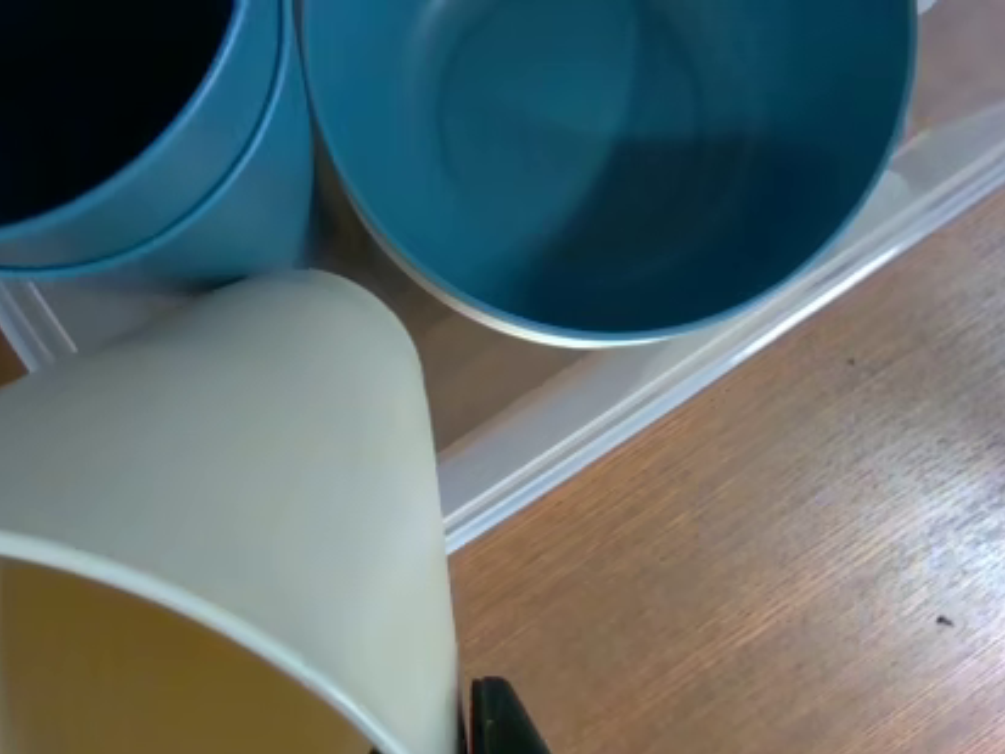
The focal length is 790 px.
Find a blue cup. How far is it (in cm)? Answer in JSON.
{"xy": [614, 156], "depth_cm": 27.7}
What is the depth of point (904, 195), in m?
0.312
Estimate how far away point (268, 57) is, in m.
0.137
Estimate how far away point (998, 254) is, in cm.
31.7
